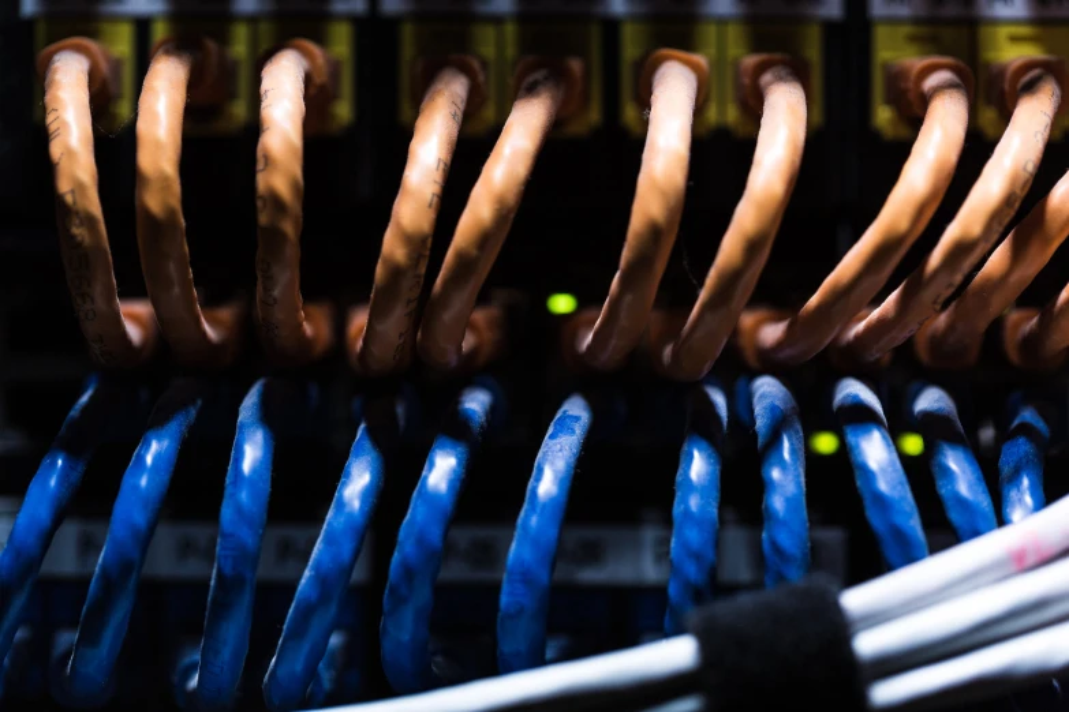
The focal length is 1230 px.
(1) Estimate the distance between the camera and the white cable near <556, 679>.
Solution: 15.7 cm.
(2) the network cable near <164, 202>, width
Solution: 0.6 cm.
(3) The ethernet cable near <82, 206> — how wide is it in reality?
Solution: 0.6 cm.
